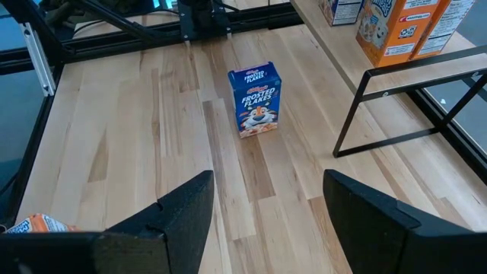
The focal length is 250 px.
Is it a move to the right to line the TCP up with the orange box at (394, 19)? (yes/no)

yes

Please estimate how far the blue cereal box at (256, 80) lies ahead of the gripper tips along its pointing axis. Answer in millimetres.

271 millimetres

What forward advance puts the fingertips level with the orange box at (394, 19)? Answer in millimetres.

207 millimetres

